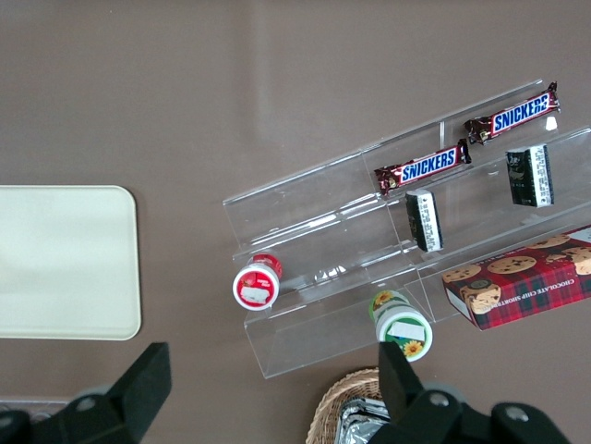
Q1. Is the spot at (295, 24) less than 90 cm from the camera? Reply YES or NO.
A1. YES

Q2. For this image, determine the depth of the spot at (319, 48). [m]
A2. About 0.535 m.

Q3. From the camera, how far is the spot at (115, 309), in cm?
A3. 59.9 cm.

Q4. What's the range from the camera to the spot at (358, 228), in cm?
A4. 56.9 cm or so.

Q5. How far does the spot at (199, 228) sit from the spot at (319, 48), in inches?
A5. 12.8 in or so.

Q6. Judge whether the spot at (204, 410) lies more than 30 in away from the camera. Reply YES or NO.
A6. NO

